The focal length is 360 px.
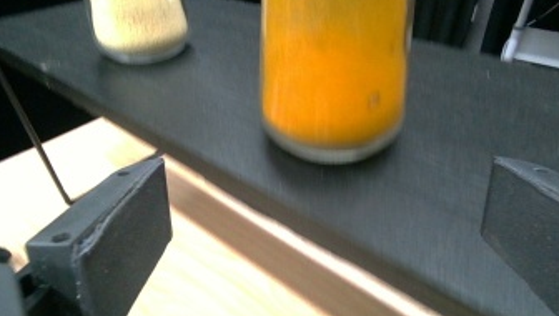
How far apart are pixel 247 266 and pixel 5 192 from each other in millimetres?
314

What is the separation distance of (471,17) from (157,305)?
2.474 metres

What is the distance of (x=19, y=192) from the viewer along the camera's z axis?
416 millimetres

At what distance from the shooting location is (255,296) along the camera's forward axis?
268 mm

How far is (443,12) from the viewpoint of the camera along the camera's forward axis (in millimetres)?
2260

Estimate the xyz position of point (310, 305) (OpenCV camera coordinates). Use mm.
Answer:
(22, 105, 261)

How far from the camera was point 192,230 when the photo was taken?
317 mm

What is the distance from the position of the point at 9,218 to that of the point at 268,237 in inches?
11.05

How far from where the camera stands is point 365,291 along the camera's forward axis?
0.267 meters

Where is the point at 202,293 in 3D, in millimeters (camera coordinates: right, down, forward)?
(-57, 100, 272)

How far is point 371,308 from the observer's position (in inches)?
10.13

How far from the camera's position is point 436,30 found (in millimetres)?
2333

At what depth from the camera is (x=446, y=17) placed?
225.5 cm

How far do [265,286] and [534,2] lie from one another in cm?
214.0
